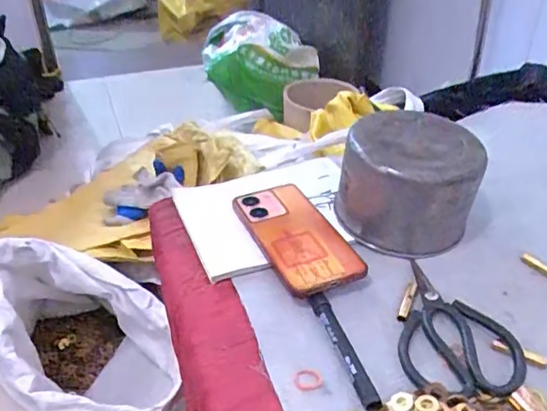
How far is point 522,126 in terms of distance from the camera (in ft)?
2.189

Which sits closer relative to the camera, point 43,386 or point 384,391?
point 384,391

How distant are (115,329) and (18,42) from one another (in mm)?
660

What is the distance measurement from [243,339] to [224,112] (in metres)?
1.042

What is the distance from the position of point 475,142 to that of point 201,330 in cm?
30.3

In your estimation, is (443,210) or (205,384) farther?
(443,210)

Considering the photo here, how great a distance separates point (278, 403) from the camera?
0.405m

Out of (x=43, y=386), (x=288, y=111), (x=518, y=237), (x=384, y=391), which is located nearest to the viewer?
(x=384, y=391)

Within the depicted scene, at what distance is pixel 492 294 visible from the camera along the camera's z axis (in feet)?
1.589

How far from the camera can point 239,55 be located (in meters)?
1.224

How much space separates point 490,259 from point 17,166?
0.971 metres

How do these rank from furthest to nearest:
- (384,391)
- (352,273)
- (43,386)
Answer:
(43,386) > (352,273) > (384,391)

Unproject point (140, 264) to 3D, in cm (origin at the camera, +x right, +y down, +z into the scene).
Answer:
(-21.7, 9.6, 88.0)

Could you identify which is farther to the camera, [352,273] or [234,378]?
[352,273]

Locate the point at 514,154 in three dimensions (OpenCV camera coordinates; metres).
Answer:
(0.276, -0.058, 0.619)

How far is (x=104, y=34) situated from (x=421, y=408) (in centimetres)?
127.7

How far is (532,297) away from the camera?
48.6 centimetres

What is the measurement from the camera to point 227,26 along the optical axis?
1.406 meters

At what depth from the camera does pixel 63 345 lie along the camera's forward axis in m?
0.907

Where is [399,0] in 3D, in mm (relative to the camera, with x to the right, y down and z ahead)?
(340, -553, 1464)

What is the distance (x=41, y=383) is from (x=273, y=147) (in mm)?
639

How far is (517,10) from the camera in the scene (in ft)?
3.202

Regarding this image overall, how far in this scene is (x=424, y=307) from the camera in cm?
47.1
